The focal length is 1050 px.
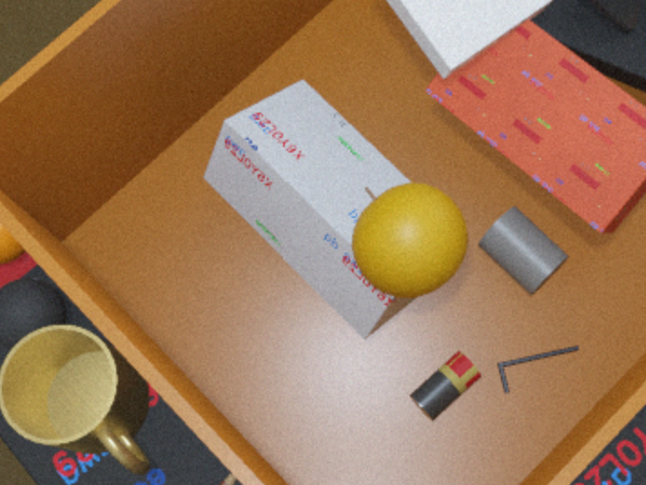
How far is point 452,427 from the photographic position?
78.7 centimetres

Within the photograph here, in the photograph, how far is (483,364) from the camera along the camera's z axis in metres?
0.798

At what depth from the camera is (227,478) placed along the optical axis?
30.88 inches

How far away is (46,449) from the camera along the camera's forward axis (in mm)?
808

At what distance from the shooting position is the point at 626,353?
793 millimetres

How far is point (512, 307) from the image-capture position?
808 millimetres

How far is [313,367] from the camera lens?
0.807 metres

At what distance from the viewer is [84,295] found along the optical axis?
0.608 m

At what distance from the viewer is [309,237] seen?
0.754 m
